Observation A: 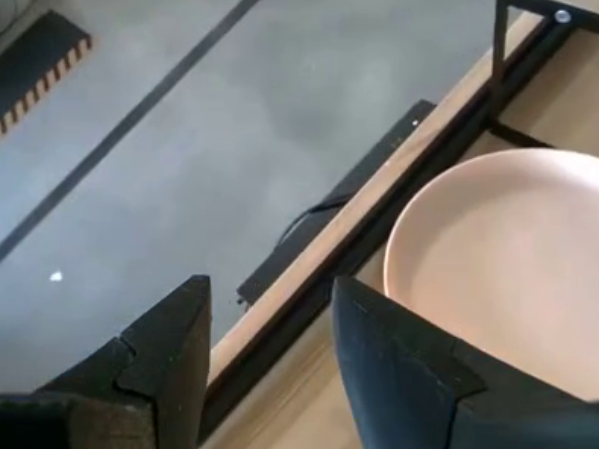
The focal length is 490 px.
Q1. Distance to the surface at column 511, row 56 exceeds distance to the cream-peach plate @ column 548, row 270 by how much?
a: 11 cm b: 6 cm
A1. b

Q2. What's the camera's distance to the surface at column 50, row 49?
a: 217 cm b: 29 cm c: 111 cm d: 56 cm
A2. a

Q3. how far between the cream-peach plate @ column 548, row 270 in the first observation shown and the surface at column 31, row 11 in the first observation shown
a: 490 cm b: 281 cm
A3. b

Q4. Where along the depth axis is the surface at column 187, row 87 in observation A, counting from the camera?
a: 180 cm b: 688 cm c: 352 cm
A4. a

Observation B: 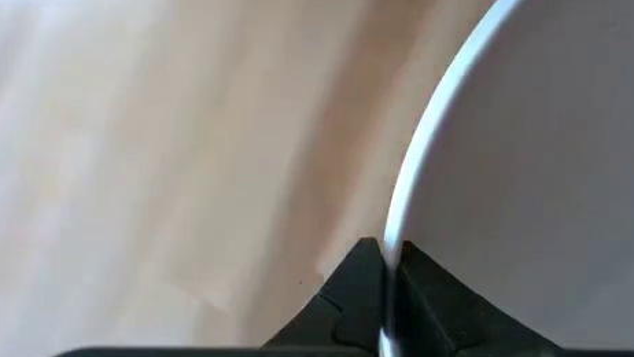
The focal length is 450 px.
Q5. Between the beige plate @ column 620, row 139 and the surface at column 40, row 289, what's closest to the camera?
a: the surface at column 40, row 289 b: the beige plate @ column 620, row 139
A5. b

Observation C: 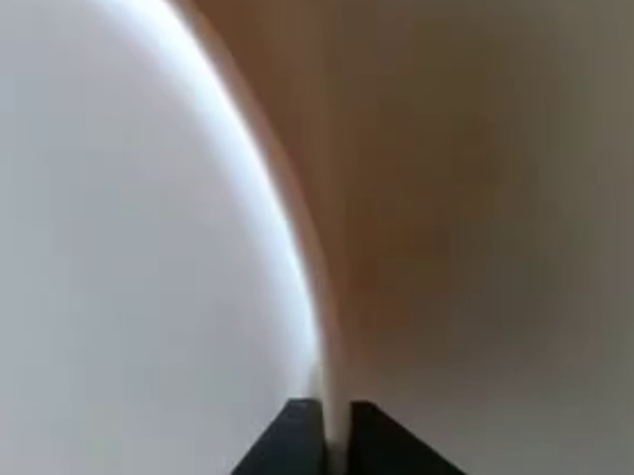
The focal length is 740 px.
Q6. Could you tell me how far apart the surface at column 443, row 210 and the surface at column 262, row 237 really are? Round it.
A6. 3 cm.

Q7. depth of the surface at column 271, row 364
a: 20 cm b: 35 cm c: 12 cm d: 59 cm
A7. c

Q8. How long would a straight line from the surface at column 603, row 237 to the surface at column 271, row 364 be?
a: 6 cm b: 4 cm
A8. a

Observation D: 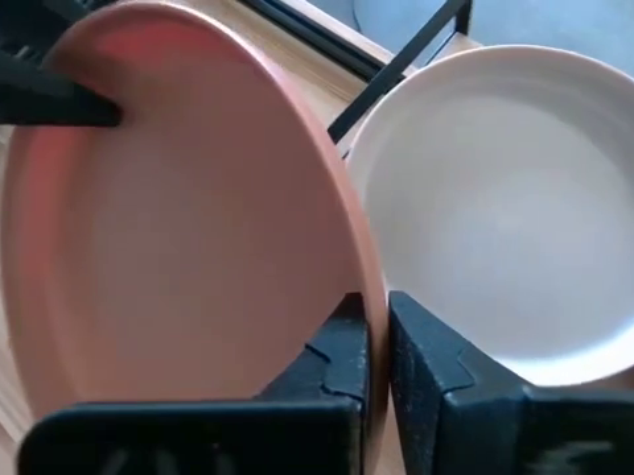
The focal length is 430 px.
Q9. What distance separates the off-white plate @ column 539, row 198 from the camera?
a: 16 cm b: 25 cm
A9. b

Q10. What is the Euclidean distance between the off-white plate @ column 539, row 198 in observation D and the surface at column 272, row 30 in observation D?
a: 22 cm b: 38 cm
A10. b

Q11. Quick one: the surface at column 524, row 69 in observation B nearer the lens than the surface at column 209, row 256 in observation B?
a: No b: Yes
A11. b

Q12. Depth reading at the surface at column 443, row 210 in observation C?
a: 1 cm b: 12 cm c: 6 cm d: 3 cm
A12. b

